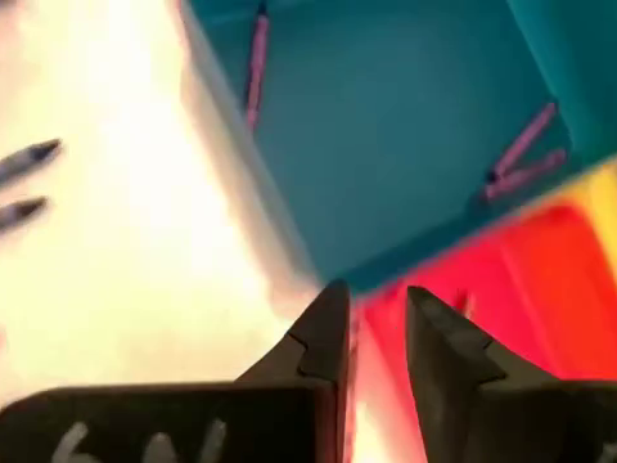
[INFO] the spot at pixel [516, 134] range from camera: 28 centimetres
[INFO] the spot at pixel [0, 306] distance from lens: 21 centimetres
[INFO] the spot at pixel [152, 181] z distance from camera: 22 centimetres
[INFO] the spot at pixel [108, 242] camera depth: 22 centimetres
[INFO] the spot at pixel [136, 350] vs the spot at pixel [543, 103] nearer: the spot at pixel [136, 350]
